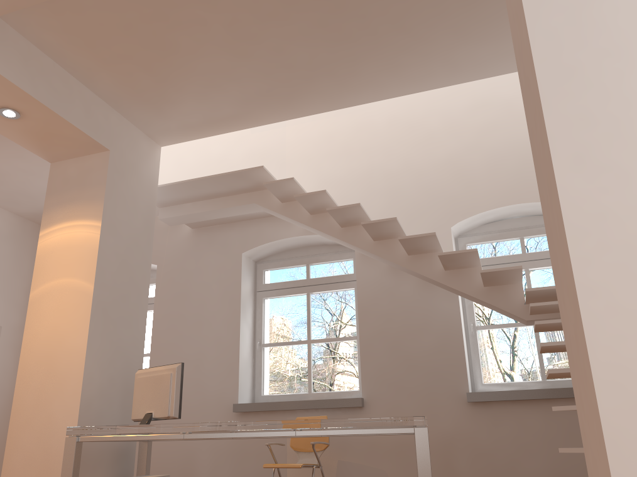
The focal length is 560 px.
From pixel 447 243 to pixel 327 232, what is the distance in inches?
48.2

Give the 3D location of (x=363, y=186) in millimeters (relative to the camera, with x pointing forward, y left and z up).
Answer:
(5993, -483, 564)

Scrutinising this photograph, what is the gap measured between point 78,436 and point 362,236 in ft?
9.10

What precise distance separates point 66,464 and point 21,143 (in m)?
2.62

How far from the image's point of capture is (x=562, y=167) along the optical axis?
54.1 inches

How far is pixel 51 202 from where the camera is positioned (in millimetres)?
4763

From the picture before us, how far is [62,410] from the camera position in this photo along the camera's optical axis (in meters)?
4.05

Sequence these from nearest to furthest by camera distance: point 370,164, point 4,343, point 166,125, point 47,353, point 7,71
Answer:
point 7,71
point 47,353
point 166,125
point 370,164
point 4,343

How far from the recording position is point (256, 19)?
3.86 meters

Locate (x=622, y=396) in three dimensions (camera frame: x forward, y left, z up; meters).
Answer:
(1.18, -0.64, -0.33)

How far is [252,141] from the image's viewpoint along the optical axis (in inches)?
263

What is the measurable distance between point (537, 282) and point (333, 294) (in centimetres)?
273

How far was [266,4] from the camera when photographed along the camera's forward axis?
3.73m

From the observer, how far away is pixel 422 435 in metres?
3.17

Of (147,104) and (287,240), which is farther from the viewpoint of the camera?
(287,240)

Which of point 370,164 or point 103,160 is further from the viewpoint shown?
point 370,164

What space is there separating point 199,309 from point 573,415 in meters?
3.83

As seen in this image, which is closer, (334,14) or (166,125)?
(334,14)

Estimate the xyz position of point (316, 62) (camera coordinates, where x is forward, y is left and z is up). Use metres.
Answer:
(4.32, 0.01, 1.37)

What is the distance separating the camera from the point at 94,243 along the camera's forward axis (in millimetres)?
4458

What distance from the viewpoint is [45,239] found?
4648 mm

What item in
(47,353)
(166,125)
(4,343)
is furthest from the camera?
(4,343)

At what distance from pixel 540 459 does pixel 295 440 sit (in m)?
2.07
